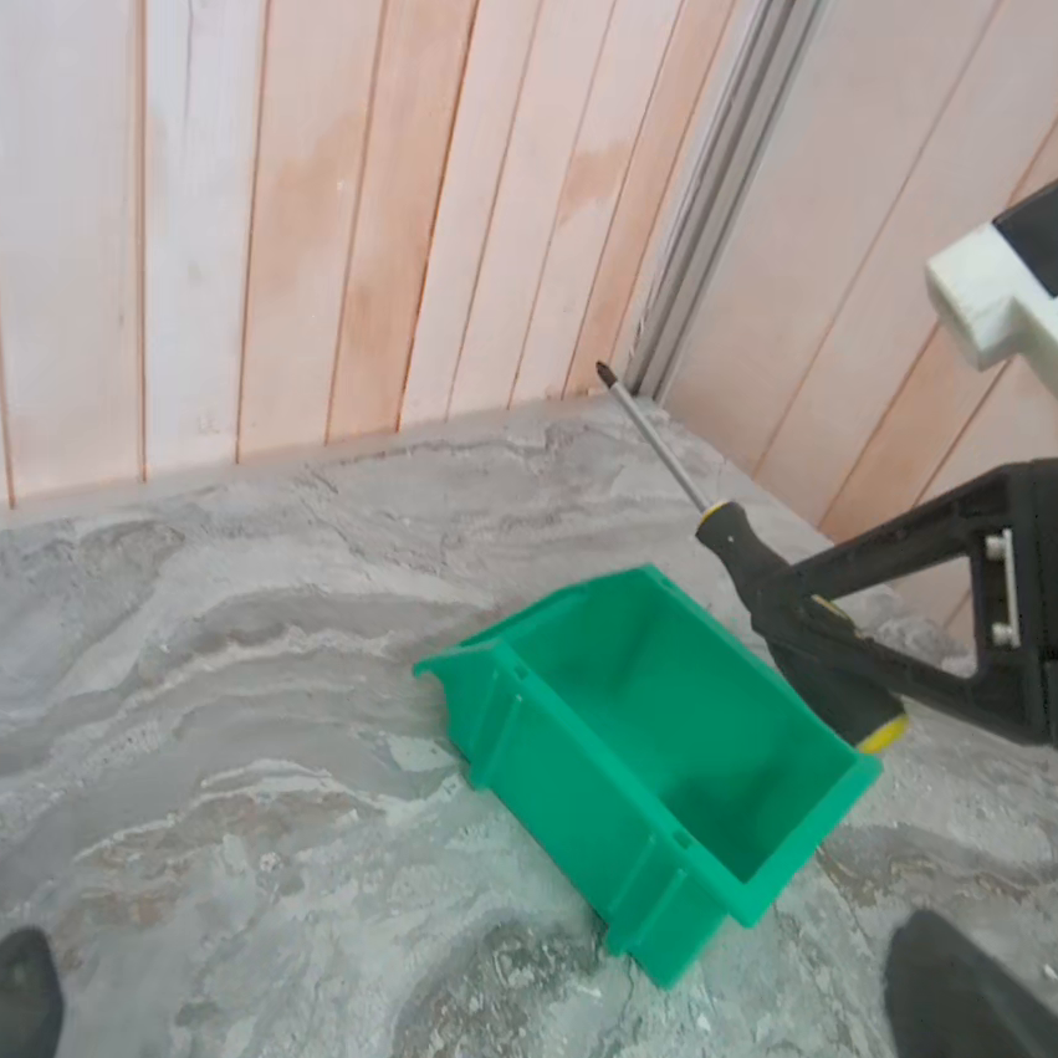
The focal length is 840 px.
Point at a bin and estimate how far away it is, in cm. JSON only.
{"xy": [543, 754], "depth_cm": 35.7}
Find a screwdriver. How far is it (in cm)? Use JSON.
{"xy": [736, 546], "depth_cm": 26.1}
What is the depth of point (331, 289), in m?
0.534
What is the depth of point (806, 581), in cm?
24.3
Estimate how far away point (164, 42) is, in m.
0.407
